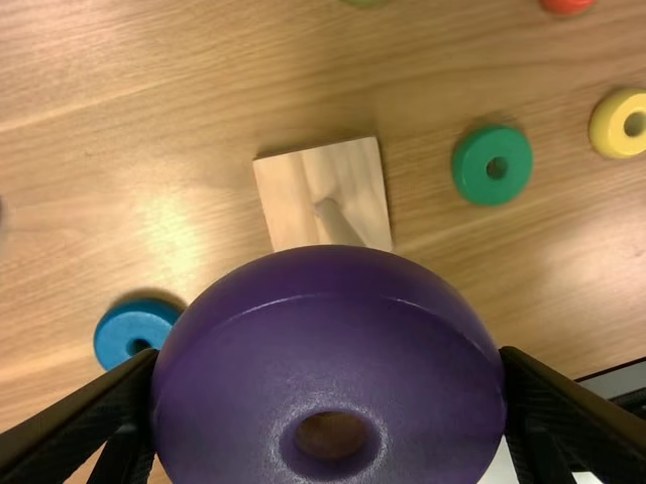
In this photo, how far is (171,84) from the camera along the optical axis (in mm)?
251

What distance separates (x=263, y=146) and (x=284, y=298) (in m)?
0.218

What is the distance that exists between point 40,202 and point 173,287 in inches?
4.08

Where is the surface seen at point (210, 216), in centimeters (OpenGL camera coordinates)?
(-8.2, 1.7, -28.1)

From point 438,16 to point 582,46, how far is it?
11.1 centimetres

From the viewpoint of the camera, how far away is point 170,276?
11.44 inches

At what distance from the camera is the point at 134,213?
273mm

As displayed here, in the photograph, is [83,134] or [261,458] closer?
[261,458]

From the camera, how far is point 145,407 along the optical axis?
0.250 ft

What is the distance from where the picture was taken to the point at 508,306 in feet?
1.116

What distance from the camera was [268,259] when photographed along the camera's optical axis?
0.081m

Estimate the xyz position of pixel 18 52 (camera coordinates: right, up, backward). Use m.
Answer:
(-0.184, 0.112, -0.235)

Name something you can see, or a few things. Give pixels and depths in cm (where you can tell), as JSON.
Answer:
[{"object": "upright peg", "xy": [338, 222], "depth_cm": 21.7}, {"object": "purple ring", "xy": [328, 303]}]

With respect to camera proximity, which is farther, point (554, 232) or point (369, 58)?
point (554, 232)

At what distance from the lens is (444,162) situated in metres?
0.293

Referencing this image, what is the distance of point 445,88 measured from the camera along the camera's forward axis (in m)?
0.276

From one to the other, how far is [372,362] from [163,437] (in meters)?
0.044

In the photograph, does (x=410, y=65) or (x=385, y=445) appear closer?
(x=385, y=445)
